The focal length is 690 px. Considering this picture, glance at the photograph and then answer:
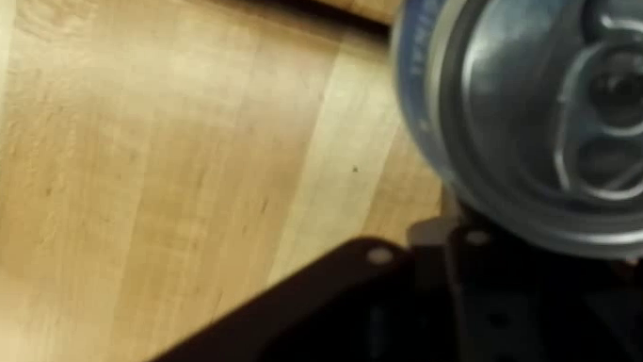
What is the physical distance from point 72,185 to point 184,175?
42 millimetres

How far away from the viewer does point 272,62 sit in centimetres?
22.7

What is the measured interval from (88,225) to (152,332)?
0.050 metres

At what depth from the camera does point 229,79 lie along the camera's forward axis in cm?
23.1

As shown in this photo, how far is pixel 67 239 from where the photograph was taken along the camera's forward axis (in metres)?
0.265

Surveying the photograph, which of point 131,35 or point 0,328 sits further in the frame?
point 0,328

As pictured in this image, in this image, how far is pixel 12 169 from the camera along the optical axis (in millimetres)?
256

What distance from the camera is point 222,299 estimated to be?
0.878 ft

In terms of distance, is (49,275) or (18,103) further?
(49,275)

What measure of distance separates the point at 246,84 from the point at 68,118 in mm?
65

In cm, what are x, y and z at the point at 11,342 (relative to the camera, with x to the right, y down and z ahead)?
(-12.4, 6.4, 28.9)

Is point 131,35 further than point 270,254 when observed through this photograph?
No

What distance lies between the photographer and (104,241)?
0.865ft

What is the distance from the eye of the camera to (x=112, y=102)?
240 millimetres

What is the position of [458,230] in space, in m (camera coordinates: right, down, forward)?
(0.026, 0.009, 0.129)

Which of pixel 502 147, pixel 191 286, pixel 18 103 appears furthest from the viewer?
pixel 191 286

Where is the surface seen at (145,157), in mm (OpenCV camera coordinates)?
(-62, -8, 247)

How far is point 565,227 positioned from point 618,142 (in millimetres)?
16

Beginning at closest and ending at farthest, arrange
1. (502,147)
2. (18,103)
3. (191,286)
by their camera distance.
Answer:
(502,147), (18,103), (191,286)

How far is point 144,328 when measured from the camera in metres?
0.278

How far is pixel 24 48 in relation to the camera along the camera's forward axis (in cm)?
23.5

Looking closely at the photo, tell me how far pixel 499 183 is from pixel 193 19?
148 mm

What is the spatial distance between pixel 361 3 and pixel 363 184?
0.207 ft
